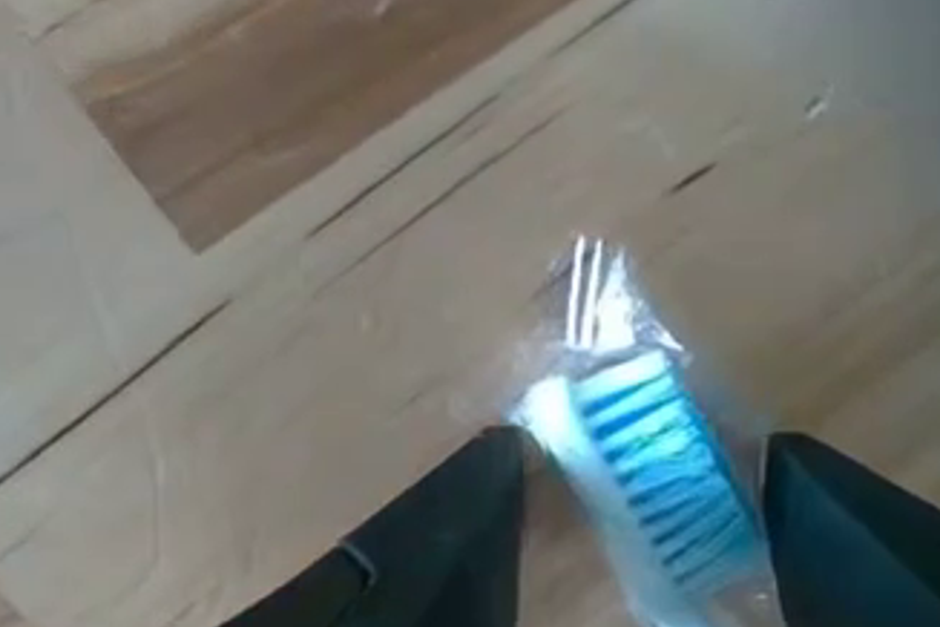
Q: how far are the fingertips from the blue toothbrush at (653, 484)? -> 0.3 centimetres.
